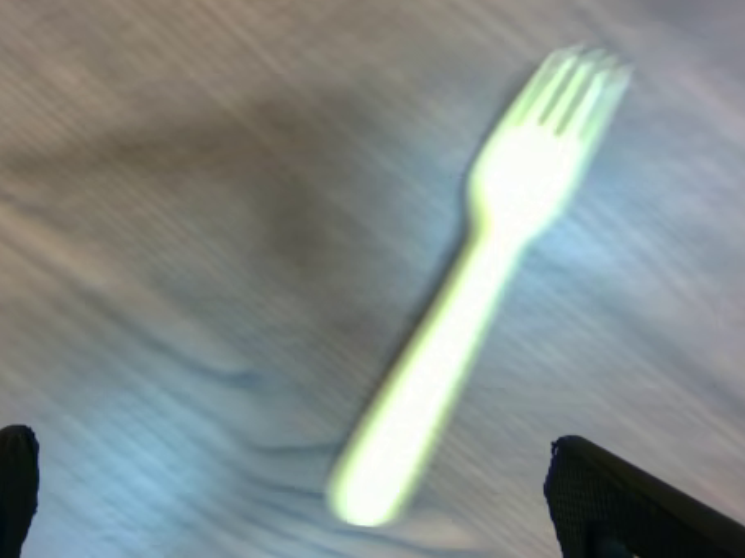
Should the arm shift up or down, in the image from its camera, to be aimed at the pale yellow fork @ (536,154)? up
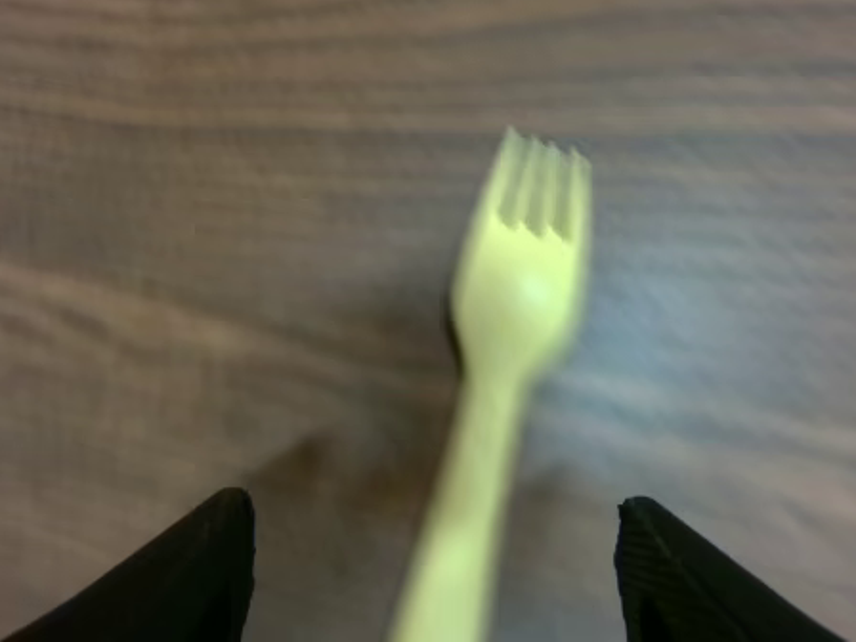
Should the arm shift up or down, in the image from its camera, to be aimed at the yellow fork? up
